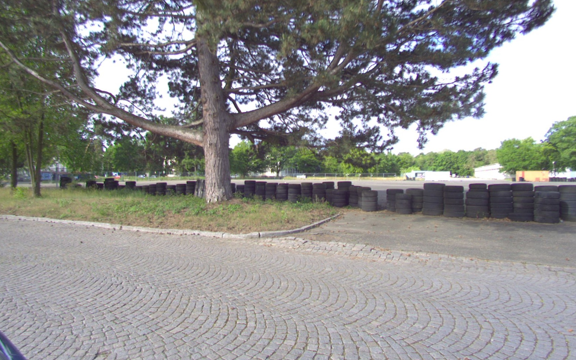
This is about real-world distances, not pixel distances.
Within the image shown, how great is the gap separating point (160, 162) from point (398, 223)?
12.9 meters

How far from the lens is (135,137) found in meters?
17.6

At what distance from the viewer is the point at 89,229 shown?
368 inches

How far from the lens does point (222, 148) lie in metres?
11.7

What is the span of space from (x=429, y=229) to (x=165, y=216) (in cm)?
745

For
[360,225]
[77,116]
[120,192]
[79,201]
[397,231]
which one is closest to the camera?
[397,231]

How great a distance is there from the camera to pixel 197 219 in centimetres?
935

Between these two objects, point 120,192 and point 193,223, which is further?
point 120,192

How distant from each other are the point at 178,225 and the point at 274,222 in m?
2.60

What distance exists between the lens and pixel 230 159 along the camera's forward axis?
12.0 meters

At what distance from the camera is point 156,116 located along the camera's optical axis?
1717 cm

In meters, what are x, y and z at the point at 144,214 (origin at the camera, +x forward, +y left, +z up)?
(10.42, 4.51, -1.06)

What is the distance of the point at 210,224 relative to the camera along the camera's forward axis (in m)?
8.88

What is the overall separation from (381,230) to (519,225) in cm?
409

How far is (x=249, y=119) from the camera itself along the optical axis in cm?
1236

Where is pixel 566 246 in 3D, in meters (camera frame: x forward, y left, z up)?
(7.10, -5.52, -1.28)

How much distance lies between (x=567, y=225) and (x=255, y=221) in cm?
854

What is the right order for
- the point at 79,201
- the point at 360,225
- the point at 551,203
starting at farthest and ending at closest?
1. the point at 79,201
2. the point at 551,203
3. the point at 360,225

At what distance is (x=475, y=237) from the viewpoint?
805 cm

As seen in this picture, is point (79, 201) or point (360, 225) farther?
point (79, 201)

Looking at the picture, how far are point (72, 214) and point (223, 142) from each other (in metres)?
5.93

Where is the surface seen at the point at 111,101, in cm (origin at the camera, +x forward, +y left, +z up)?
(1444, 776, 334)

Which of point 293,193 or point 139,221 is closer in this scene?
point 139,221
